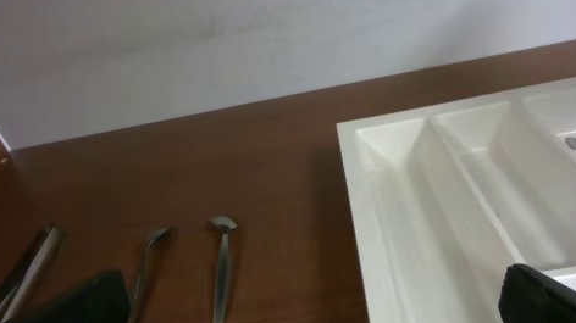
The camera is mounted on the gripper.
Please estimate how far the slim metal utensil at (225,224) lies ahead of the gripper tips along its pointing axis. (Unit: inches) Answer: 9.7in
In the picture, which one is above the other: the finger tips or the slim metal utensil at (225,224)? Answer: the slim metal utensil at (225,224)
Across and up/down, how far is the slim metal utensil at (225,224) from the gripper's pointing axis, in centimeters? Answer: 9.1cm to the left, 16.6cm down
